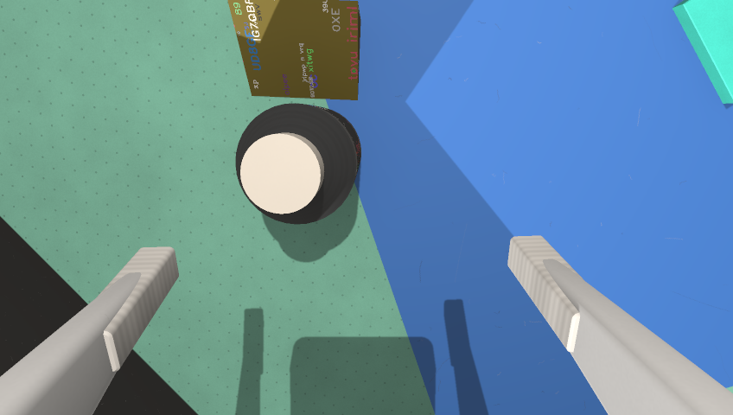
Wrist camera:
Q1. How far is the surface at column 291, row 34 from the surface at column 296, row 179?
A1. 0.104 m

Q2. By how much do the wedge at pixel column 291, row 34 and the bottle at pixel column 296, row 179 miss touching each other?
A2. 0.005 m

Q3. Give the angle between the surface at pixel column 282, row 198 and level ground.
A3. 0°

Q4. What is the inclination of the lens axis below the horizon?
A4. 79°

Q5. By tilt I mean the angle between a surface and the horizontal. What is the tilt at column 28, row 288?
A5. 90°

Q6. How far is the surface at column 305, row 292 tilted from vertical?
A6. 90°

